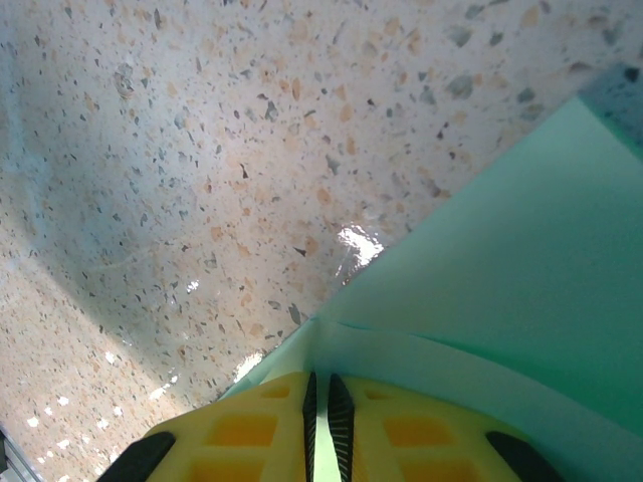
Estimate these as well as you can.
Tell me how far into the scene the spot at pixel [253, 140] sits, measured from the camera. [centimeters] 8.3cm
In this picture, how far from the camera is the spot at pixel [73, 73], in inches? 4.3in
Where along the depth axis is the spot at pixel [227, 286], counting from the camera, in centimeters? 10.2cm
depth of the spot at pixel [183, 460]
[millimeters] 56mm
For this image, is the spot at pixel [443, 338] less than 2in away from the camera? no
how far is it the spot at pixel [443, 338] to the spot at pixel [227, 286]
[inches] 2.2in
